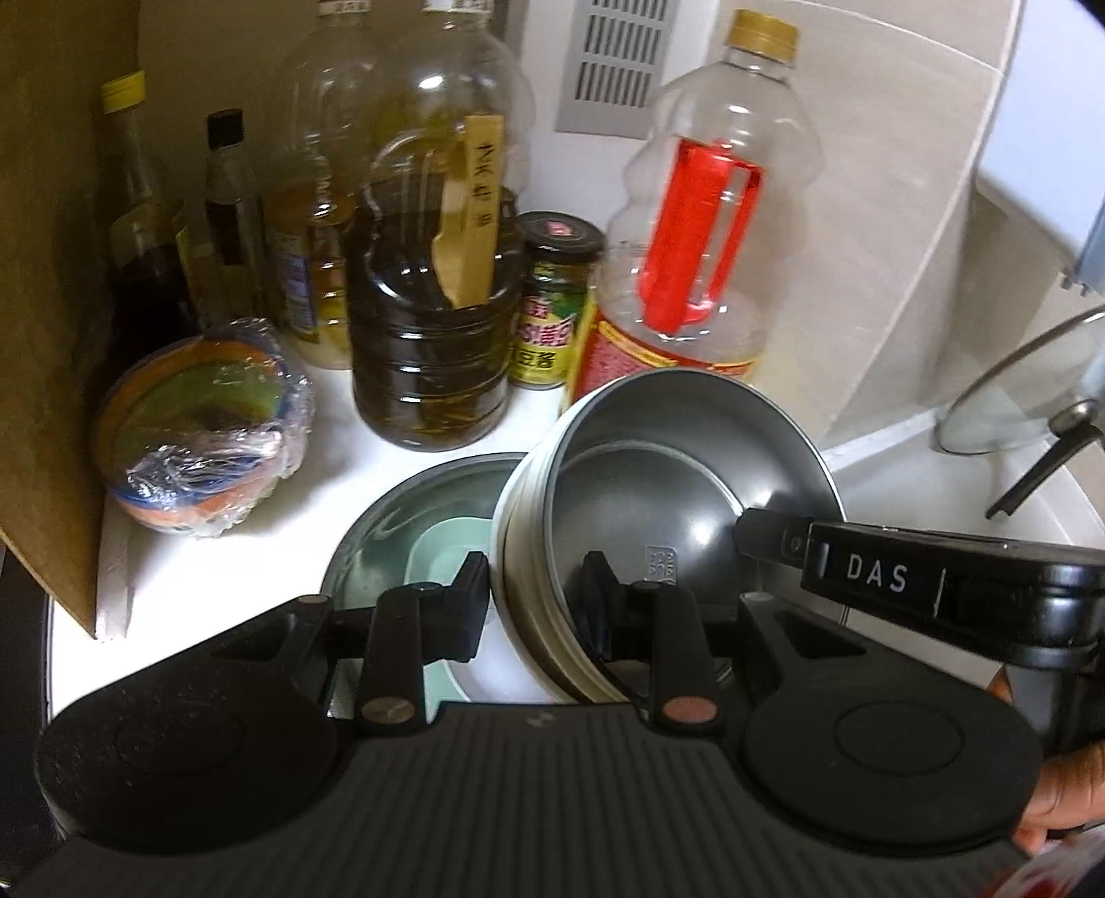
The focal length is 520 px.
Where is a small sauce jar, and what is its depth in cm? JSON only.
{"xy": [552, 304], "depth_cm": 34.5}
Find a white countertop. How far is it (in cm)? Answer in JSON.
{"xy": [208, 552], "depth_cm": 26.4}
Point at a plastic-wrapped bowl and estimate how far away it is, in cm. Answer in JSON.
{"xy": [201, 443], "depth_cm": 22.4}
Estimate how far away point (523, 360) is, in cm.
37.9
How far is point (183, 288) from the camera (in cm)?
30.8
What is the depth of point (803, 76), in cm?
23.5
